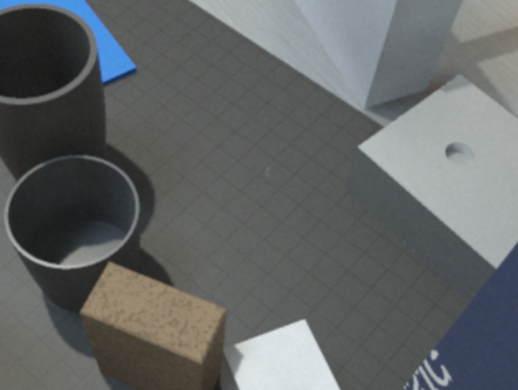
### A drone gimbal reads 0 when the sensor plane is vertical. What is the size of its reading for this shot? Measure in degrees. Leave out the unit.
56

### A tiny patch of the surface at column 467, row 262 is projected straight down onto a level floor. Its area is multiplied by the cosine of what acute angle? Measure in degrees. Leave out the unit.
90

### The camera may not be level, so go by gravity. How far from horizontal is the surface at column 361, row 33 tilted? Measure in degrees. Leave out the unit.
90

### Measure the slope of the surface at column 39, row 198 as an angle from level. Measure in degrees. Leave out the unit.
87

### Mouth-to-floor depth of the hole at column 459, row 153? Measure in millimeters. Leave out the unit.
6

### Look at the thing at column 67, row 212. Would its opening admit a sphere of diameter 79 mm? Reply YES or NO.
NO.

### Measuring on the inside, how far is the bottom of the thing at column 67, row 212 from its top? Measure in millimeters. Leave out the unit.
44

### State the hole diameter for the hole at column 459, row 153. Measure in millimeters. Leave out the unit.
13

